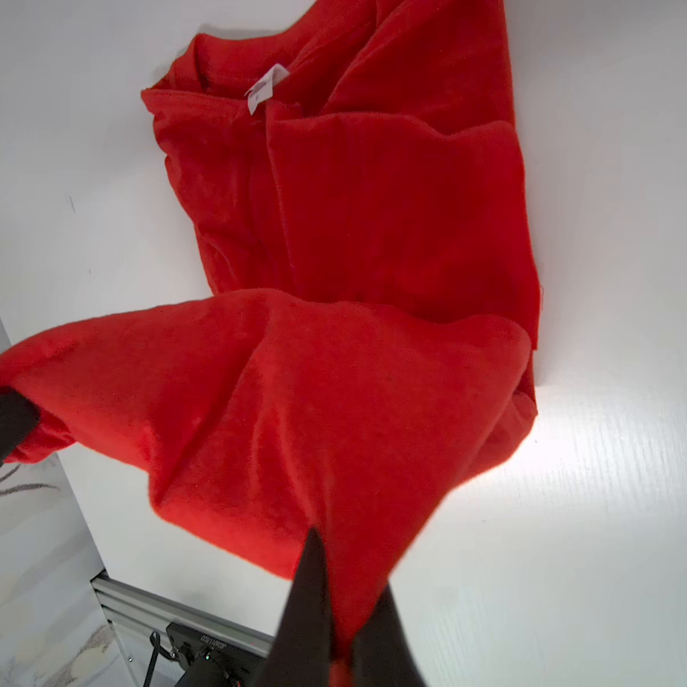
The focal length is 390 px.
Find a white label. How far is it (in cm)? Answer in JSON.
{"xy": [257, 94], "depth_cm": 23.9}
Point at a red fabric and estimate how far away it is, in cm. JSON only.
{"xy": [315, 449], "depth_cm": 9.4}
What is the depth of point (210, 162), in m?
0.276
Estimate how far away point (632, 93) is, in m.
0.165
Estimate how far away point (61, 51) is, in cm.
33.2
